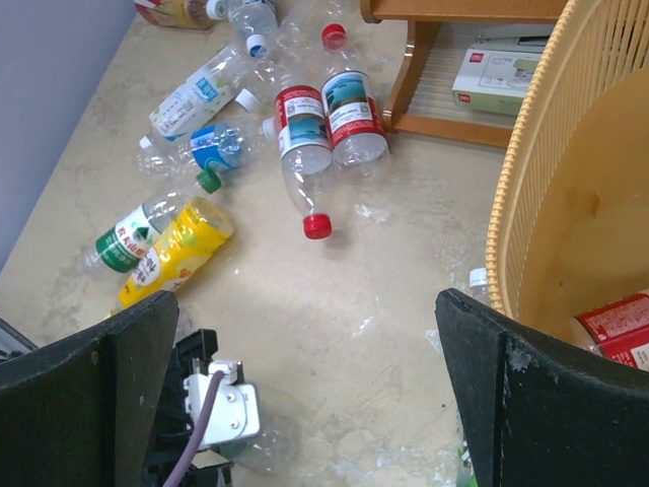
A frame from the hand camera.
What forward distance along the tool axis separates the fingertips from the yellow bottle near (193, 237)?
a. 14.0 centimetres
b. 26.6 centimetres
b. 26.6 centimetres
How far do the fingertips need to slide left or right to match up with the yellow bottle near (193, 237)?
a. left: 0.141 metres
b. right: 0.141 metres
a. left: 0.141 metres
